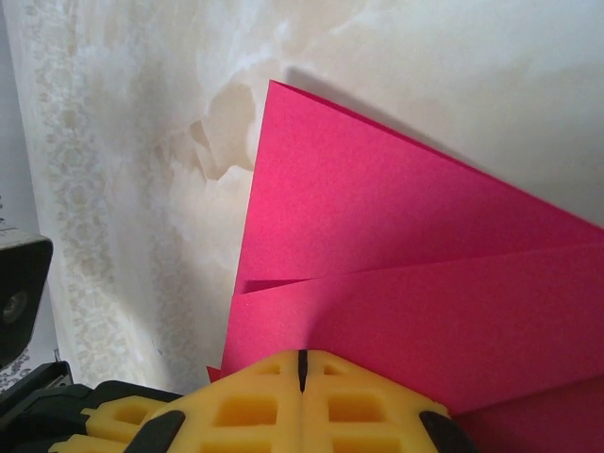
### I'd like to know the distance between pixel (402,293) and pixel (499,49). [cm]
4.2 cm

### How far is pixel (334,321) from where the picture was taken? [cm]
8.4 cm

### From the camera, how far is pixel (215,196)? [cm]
12.3 cm

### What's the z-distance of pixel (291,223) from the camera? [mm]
91 mm

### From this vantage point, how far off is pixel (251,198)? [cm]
10.3 cm

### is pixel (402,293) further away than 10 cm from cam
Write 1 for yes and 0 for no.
0

